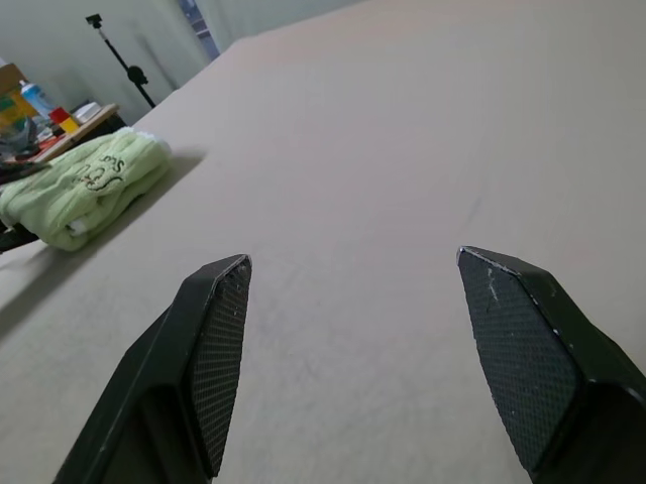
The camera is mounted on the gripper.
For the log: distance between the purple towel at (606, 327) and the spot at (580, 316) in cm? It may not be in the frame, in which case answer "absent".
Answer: absent
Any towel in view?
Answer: yes
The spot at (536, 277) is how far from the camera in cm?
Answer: 8 cm
